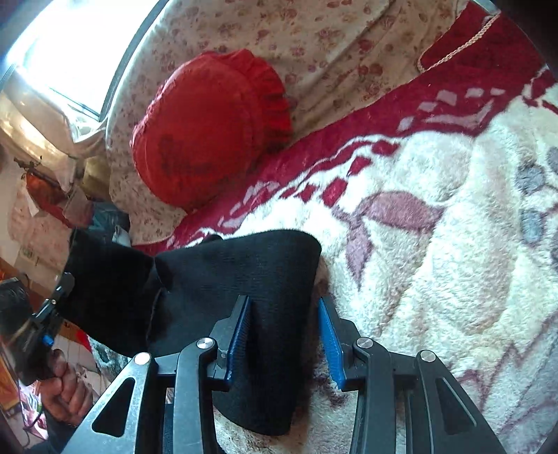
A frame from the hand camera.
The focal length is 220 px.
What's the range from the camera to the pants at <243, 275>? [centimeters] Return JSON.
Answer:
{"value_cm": 13.5}
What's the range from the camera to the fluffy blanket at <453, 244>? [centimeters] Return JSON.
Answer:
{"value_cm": 8.3}
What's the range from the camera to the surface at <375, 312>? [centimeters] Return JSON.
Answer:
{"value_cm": 10.0}
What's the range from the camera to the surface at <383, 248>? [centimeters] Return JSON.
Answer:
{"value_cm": 11.2}
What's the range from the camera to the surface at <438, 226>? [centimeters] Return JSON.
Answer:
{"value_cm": 9.3}
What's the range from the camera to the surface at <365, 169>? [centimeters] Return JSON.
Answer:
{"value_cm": 14.7}
